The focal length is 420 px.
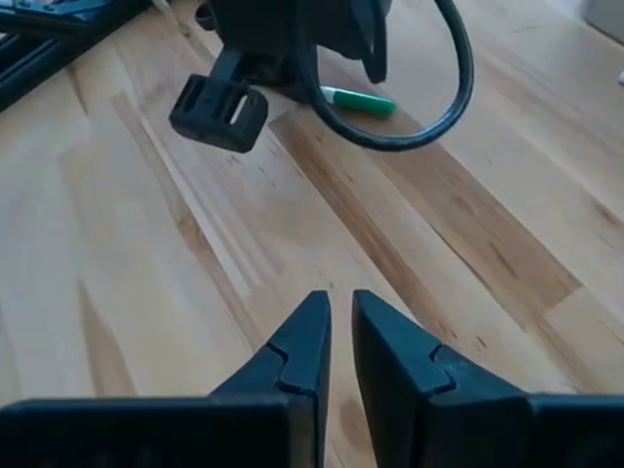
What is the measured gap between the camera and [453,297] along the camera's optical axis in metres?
0.26

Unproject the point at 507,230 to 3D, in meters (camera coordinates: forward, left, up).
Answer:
(0.265, -0.122, 0.002)

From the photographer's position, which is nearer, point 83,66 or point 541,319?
point 541,319

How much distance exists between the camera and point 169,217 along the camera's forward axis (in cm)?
33.2

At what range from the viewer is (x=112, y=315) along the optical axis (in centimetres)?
31.3

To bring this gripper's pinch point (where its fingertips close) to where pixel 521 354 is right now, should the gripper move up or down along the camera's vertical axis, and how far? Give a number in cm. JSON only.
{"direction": "down", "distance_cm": 4.9}

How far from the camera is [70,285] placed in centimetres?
33.1

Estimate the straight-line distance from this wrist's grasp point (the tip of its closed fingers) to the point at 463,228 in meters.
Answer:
0.19

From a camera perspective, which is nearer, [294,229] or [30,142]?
[294,229]

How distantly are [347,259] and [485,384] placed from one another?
0.22 meters

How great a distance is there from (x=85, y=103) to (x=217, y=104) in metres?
0.23

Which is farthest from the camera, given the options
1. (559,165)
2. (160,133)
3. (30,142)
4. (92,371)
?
(30,142)

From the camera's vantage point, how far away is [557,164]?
0.27m

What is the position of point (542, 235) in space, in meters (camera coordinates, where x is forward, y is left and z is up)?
(0.259, -0.140, -0.001)

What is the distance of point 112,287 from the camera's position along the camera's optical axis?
321mm

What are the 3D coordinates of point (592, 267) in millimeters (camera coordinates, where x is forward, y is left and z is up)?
(246, -162, -19)

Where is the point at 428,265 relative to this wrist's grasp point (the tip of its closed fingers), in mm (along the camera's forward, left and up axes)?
(160, -65, -2)

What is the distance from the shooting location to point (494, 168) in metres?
0.28

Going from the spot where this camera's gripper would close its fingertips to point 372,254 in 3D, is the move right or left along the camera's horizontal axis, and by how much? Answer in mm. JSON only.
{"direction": "right", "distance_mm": 31}

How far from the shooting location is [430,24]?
33.7cm

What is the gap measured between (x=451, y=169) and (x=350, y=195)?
0.07m

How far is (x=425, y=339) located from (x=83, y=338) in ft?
1.01

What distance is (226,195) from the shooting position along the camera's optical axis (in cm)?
32.6

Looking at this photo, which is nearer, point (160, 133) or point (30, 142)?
point (160, 133)

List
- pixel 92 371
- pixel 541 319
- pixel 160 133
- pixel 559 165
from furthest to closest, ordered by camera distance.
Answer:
pixel 160 133, pixel 92 371, pixel 559 165, pixel 541 319

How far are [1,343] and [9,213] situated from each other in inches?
4.72

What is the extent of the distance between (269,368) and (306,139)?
0.28 m
